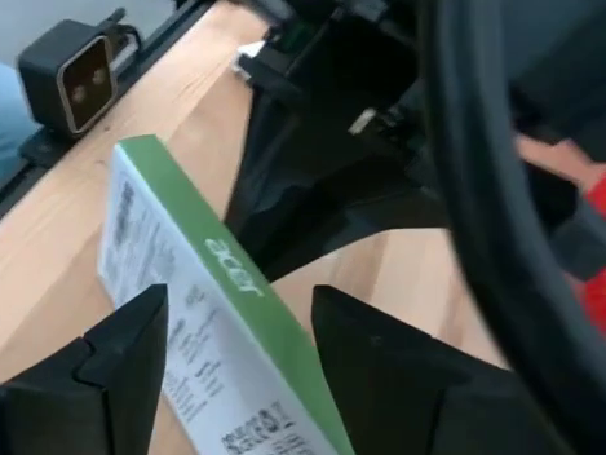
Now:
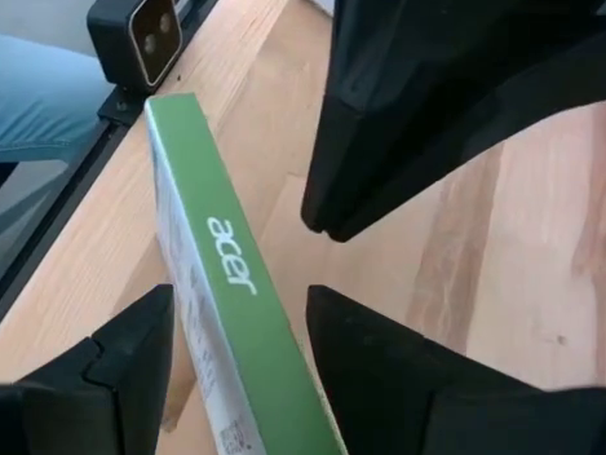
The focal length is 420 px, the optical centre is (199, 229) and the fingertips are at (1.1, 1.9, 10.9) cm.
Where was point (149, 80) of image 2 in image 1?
[74, 127]
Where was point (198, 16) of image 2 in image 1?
[136, 71]
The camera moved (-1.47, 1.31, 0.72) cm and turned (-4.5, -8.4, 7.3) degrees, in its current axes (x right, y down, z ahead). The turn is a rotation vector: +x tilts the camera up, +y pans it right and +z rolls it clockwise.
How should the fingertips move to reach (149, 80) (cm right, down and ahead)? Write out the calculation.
In image 1: (74, 127)
Lens distortion: small
Corrected for the turn = (74, 127) rotated by (4.5, 8.4, -7.3) degrees = (123, 108)
Parallax in y = 108 − 80 = 28 px
Pixels from centre = 108 − 229 = -121 px
Depth = (focal length × move down − pixels from centre × move ahead) ÷ parallax = (420 × 1.31 − (-121) × 0.72) ÷ 28 = (550.2 − (-87.12)) ÷ 28 = 637.32 ÷ 28 = 22.8 cm
Right of the camera = (x − centre x) × depth ÷ focal length = (149 − 199) × 22.8 ÷ 420 = -2.7 cm
Down from the camera = (y − centre y) × depth ÷ focal length = (80 − 229) × 22.8 ÷ 420 = -8.1 cm
From the fingertips = (right, down, depth) − fingertips = (-2.7, -8.1, 22.8) − (1.1, 1.9, 10.9) = (-3.8, -10.0, 11.9) cm
Between the fingers? no
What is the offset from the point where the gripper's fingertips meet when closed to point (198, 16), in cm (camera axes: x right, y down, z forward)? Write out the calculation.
In image 1: (136, 71)
Lens distortion: small
Corrected for the turn = (136, 71) rotated by (4.5, 8.4, -7.3) degrees = (175, 41)
Parallax in y = 41 − 16 = 25 px
Pixels from centre = 41 − 229 = -188 px
Depth = (focal length × move down − pixels from centre × move ahead) ÷ parallax = (420 × 1.31 − (-188) × 0.72) ÷ 25 = (550.2 − (-135.36)) ÷ 25 = 685.56 ÷ 25 = 27.4 cm
Right of the camera = (x − centre x) × depth ÷ focal length = (198 − 199) × 27.4 ÷ 420 = -0.1 cm
Down from the camera = (y − centre y) × depth ÷ focal length = (16 − 229) × 27.4 ÷ 420 = -13.9 cm
From the fingertips = (right, down, depth) − fingertips = (-0.1, -13.9, 27.4) − (1.1, 1.9, 10.9) = (-1.2, -15.8, 16.5) cm
Between the fingers? no
